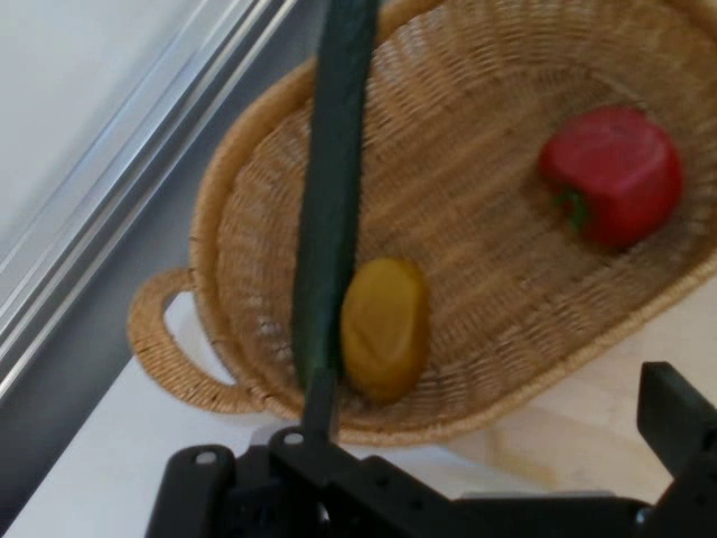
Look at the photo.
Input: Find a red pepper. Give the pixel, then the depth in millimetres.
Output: <615, 173>, 381 mm
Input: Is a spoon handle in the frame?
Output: nope
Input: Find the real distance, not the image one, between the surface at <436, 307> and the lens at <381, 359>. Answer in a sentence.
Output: No lens in view, so I can't say.
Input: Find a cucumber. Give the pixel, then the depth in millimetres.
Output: <331, 191>, 432 mm
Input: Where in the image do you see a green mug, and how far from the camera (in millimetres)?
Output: I'd need a view that shows the green mug, and this one doesn't.
